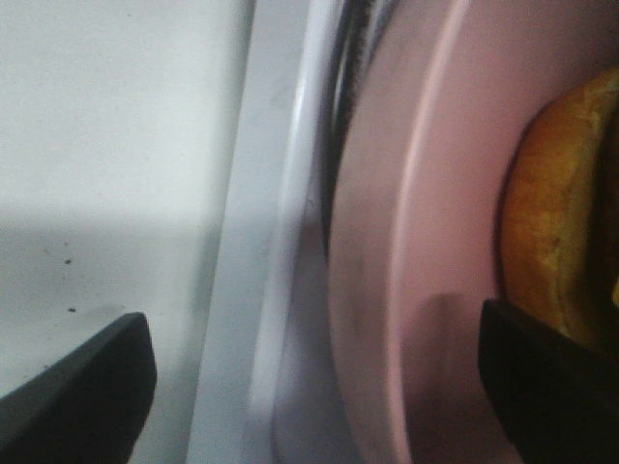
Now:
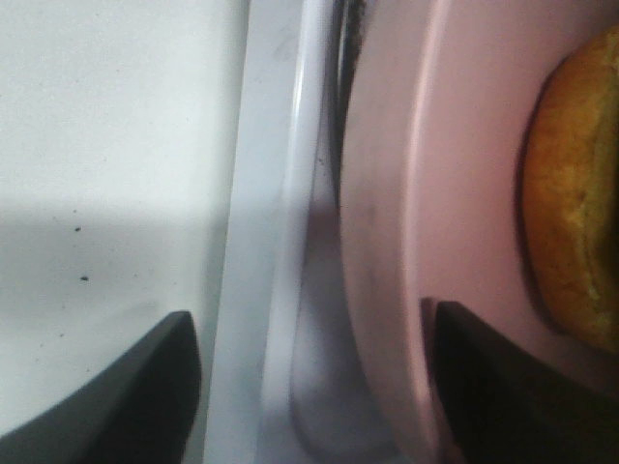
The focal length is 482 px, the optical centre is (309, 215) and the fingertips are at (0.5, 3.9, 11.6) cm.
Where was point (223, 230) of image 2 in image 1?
[215, 244]
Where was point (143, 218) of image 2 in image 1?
[134, 231]
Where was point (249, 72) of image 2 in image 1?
[246, 111]
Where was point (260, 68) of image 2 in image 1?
[257, 111]
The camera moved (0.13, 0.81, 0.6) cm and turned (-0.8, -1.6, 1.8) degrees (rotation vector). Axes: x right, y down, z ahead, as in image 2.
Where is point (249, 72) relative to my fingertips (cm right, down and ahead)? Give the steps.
Match in image 1: (246, 111)
Lens distortion: small
With the camera's turn undone = (246, 111) rotated by (0.8, 1.6, -1.8) degrees = (256, 106)
Disparity in y = 106 - 72 = 34 px
Pixels from centre = 106 - 215 = -109 px
Depth = (focal length × move down - pixels from centre × move ahead) / disparity = (482 × 0.81 - (-109) × 0.6) / 34 = (390.42 - (-65.4)) / 34 = 455.82 / 34 = 13.4 cm
Right of the camera = (x - centre x) × depth / focal length = (249 - 309) × 13.4 / 482 = -1.7 cm
Down from the camera = (y - centre y) × depth / focal length = (72 - 215) × 13.4 / 482 = -4.0 cm
From the fingertips = (right, down, depth) - fingertips = (-1.7, -4.0, 13.4) - (0.5, 3.9, 11.6) = (-2.2, -7.9, 1.8) cm
Between the fingers? no
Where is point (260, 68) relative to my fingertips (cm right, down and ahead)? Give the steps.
Match in image 1: (257, 111)
Lens distortion: small
With the camera's turn undone = (257, 111) rotated by (0.8, 1.6, -1.8) degrees = (267, 106)
Disparity in y = 106 - 68 = 38 px
Pixels from centre = 106 - 215 = -109 px
Depth = (focal length × move down - pixels from centre × move ahead) / disparity = (482 × 0.81 - (-109) × 0.6) / 38 = (390.42 - (-65.4)) / 38 = 455.82 / 38 = 12.0 cm
Right of the camera = (x - centre x) × depth / focal length = (260 - 309) × 12.0 / 482 = -1.2 cm
Down from the camera = (y - centre y) × depth / focal length = (68 - 215) × 12.0 / 482 = -3.7 cm
From the fingertips = (right, down, depth) - fingertips = (-1.2, -3.7, 12.0) - (0.5, 3.9, 11.6) = (-1.7, -7.6, 0.4) cm
Between the fingers? no
